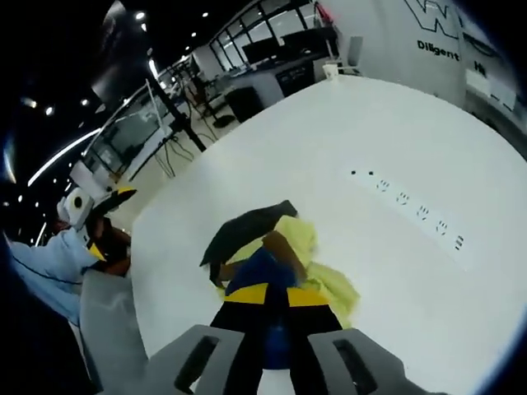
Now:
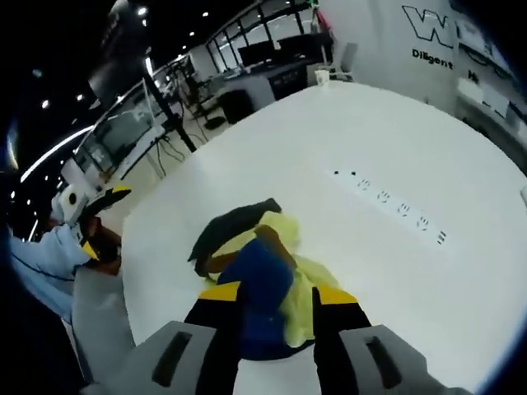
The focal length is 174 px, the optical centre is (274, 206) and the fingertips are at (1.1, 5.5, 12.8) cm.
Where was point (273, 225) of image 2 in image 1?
[288, 230]
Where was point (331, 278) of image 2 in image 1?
[350, 288]
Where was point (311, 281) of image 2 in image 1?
[330, 291]
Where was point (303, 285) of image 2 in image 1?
[321, 294]
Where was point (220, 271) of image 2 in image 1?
[229, 279]
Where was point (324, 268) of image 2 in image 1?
[344, 277]
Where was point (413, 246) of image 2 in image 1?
[431, 252]
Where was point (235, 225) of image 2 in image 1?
[250, 229]
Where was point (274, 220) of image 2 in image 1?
[290, 225]
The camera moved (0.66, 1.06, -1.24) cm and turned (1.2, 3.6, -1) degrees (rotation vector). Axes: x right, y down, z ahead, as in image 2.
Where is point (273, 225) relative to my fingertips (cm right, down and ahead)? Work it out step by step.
In image 1: (288, 230)
Lens distortion: small
Without the rotation = (288, 230) rotated by (-1.2, -3.6, 1) degrees = (277, 234)
Disparity in y = 234 - 225 = 9 px, too small to triangulate
Depth by eye ≈ 23.6 cm
Right of the camera = (x - centre x) * depth / focal length = (273 - 274) * 23.6 / 174 = -0.1 cm
Down from the camera = (y - centre y) * depth / focal length = (225 - 206) * 23.6 / 174 = 2.6 cm
From the fingertips = (right, down, depth) - fingertips = (-0.1, 2.6, 23.6) - (1.1, 5.5, 12.8) = (-1.2, -2.9, 10.8) cm
Between the fingers? no
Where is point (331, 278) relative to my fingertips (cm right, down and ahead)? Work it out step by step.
In image 1: (350, 288)
Lens distortion: too large to triangulate
Depth by eye ≈ 19.3 cm
Right of the camera ≈ 7.0 cm
Down from the camera ≈ 8.9 cm
From the fingertips = (right, down, depth) - fingertips = (7.0, 8.9, 19.3) - (1.1, 5.5, 12.8) = (5.9, 3.4, 6.5) cm
Between the fingers? no
